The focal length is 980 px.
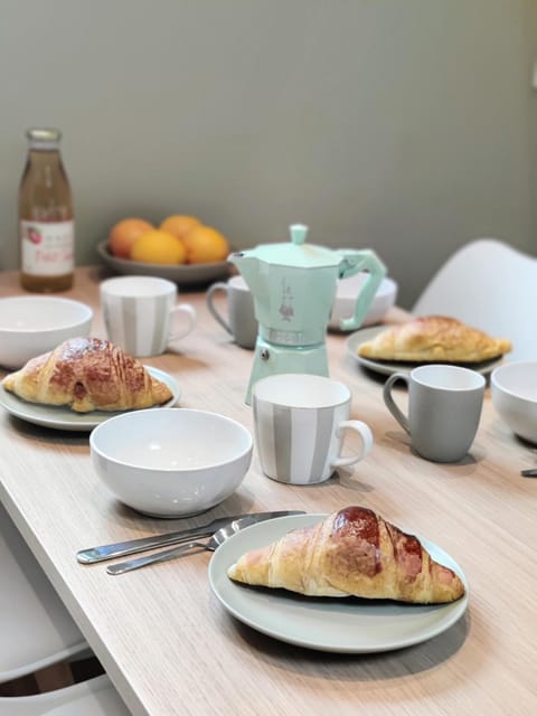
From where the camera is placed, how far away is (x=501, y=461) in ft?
3.75

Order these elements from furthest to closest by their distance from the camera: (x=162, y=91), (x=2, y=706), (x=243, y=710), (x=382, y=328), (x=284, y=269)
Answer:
(x=162, y=91), (x=382, y=328), (x=284, y=269), (x=2, y=706), (x=243, y=710)

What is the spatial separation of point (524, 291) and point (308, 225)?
55 centimetres

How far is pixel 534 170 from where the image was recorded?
2.43m

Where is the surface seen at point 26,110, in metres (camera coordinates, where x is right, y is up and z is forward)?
(-0.45, 0.46, 1.82)

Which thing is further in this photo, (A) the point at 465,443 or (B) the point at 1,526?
(B) the point at 1,526

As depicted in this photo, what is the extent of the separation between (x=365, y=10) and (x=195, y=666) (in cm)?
166

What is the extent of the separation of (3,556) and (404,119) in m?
1.40

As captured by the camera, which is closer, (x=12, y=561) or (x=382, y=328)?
(x=12, y=561)

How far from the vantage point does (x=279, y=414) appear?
1.02m

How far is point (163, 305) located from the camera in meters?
1.42

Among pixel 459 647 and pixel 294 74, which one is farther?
pixel 294 74

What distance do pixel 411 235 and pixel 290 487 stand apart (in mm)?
1395

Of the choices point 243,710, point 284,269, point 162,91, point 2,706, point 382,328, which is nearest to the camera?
point 243,710

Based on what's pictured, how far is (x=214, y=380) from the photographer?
4.46ft

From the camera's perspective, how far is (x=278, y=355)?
1.24 m

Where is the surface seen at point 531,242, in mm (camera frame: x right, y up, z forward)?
(675, 297, 2512)

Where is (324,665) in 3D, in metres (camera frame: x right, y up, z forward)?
(0.04, -0.24, 0.76)

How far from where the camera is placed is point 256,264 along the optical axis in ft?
3.97

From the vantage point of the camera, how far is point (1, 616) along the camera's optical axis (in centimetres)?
113

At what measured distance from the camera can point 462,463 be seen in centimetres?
113

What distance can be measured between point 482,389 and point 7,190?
110cm

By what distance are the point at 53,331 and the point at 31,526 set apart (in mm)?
415
